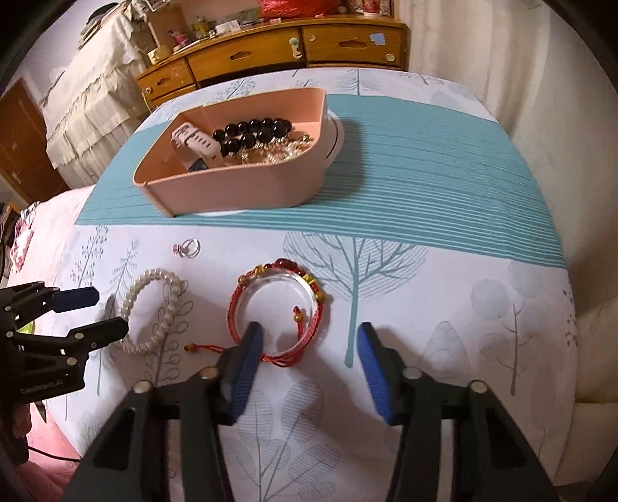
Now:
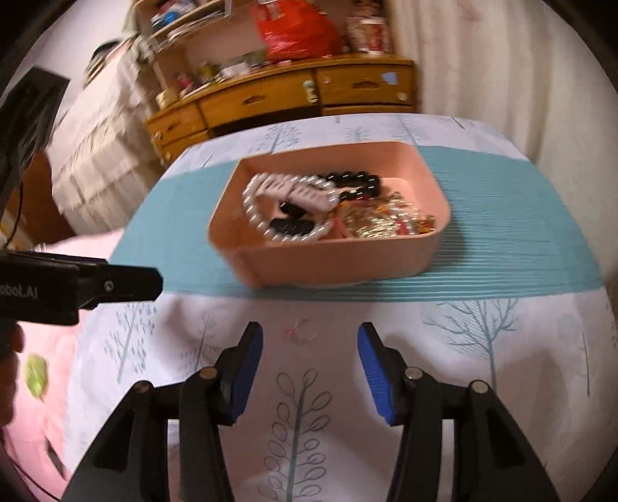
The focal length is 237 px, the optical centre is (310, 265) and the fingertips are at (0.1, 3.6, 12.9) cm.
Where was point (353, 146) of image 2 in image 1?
[275, 94]
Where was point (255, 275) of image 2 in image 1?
[163, 204]
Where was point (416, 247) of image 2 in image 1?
[275, 174]
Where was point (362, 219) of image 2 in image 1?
[259, 158]
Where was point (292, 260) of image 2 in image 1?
[186, 190]
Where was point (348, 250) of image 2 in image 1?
[224, 178]
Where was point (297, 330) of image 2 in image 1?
[181, 248]
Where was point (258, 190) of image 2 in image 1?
[174, 136]
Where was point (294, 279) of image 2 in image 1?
[193, 209]
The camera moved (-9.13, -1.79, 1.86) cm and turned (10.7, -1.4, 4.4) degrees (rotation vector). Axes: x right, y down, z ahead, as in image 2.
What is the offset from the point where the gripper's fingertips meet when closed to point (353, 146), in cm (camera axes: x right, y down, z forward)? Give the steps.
In image 1: (275, 94)
Lens distortion: too large to triangulate
Depth ≈ 21.0 cm
Right of the camera ≈ 4.3 cm
Down from the camera ≈ -11.7 cm
Offset = (right, down, depth) − fingertips = (4.3, -11.7, 21.0) − (0.1, 3.6, 12.9) = (4.2, -15.3, 8.1) cm
Between the fingers? no
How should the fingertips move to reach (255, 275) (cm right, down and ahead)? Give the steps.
In image 1: (163, 204)
Lens distortion: too large to triangulate
Depth ≈ 17.1 cm
Right of the camera = (x − centre x) × depth / focal length = (255 − 310) × 17.1 / 237 = -4.0 cm
Down from the camera = (y − centre y) × depth / focal length = (275 − 265) × 17.1 / 237 = 0.7 cm
Offset = (right, down, depth) − fingertips = (-4.0, 0.7, 17.1) − (0.1, 3.6, 12.9) = (-4.1, -2.9, 4.2) cm
Between the fingers? no
